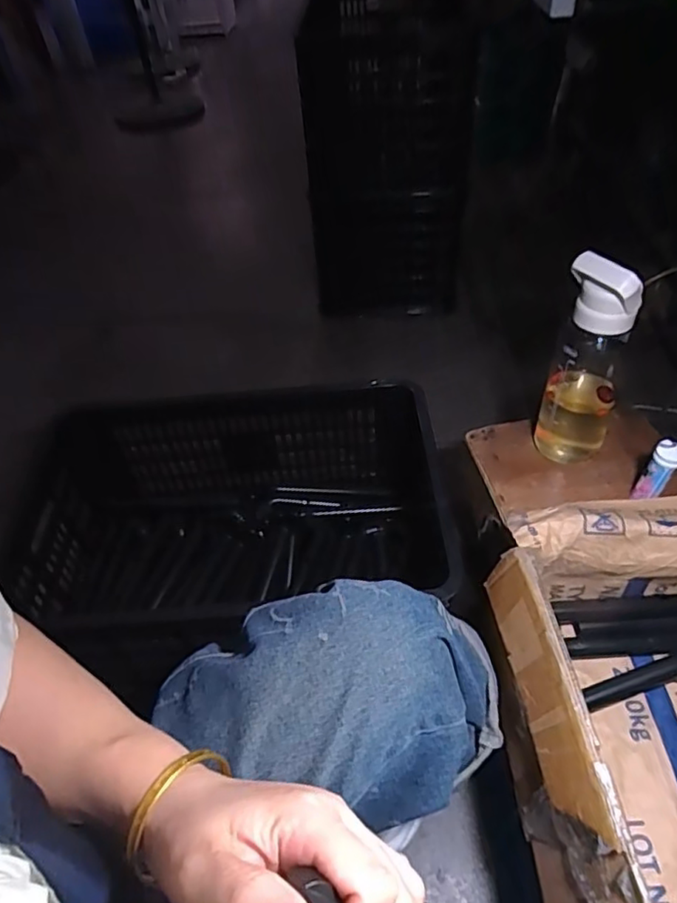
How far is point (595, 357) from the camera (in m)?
0.707
